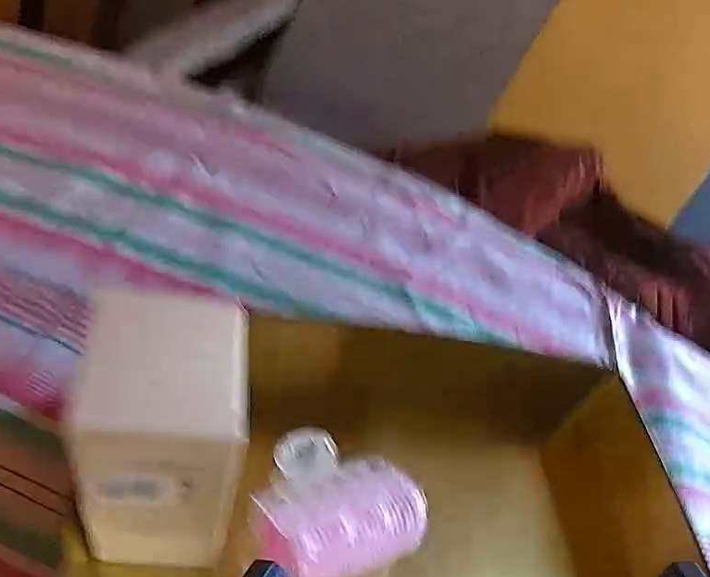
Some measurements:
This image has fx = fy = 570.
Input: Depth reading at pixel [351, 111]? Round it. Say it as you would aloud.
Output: ninety-three centimetres
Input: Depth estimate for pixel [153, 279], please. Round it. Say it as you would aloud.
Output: thirty-one centimetres
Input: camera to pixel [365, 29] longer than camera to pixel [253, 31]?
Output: yep
